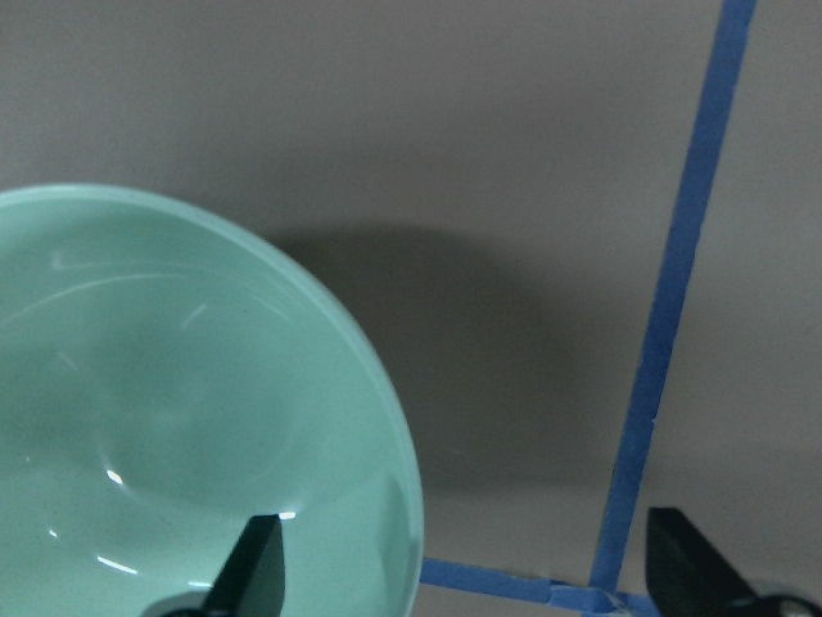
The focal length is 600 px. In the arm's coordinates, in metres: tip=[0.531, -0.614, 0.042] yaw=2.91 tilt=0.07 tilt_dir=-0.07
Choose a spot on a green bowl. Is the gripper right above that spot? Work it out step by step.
Green bowl: at (192, 411)
Where the gripper would land: (460, 467)
Offset right in the image ≈ -0.086 m
Offset up in the image ≈ 0.022 m
Image right, in the arm's axes = (cos(yaw), sin(yaw)) = (cos(2.91), sin(2.91)) = (-0.973, 0.230)
Image up, in the arm's axes = (-sin(yaw), cos(yaw)) = (-0.230, -0.973)
Move = offset right × image right + offset up × image up = -0.086 × (-0.973, 0.230) + 0.022 × (-0.230, -0.973) = (0.079, -0.041) m
New position = tip + move = (0.531, -0.614) + (0.079, -0.041) = (0.610, -0.655) m
Distance to move = √(0.079² + (-0.041)²) = 0.089 m
Lined up (within 0.02 m)? 0.089 ≥ 0.02, so no
